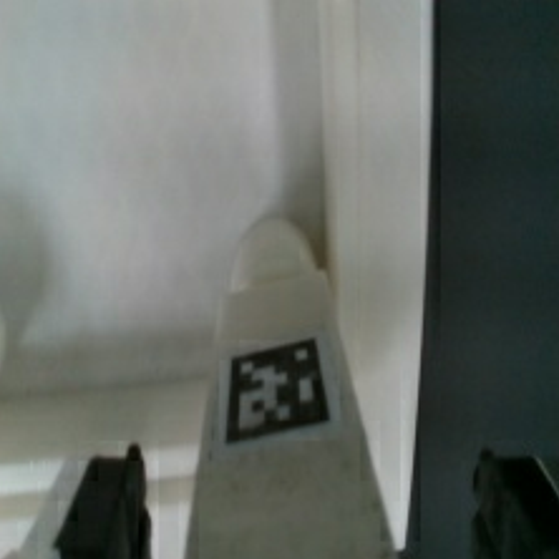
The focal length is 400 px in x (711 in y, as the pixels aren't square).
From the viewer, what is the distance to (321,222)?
0.461 feet

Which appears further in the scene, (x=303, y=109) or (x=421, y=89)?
(x=303, y=109)

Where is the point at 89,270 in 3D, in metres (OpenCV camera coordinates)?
(-0.065, -0.002, 0.138)

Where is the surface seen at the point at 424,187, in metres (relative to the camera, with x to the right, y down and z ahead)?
(0.042, -0.015, 0.116)

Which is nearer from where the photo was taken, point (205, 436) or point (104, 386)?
point (205, 436)

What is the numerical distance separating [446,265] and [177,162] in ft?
0.332

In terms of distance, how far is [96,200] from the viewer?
0.436 feet

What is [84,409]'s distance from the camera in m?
0.141

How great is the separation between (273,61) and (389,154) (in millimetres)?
42

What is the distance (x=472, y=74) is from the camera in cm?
13.6

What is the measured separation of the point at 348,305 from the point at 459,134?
2.24 inches

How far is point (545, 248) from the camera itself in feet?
0.501

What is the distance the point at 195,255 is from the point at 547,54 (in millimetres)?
129

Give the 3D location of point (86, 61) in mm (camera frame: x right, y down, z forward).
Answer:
(-60, -38, 124)

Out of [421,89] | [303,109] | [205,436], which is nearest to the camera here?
[205,436]

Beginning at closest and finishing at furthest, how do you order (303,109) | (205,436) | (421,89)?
(205,436)
(421,89)
(303,109)

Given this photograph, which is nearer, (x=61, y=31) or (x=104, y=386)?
(x=61, y=31)

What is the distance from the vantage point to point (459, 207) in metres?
0.146

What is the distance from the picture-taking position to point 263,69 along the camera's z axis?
129 mm

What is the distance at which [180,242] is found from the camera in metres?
0.138

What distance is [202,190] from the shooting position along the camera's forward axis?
135 mm

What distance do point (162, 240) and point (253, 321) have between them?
5.0cm

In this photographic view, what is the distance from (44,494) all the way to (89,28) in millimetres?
82
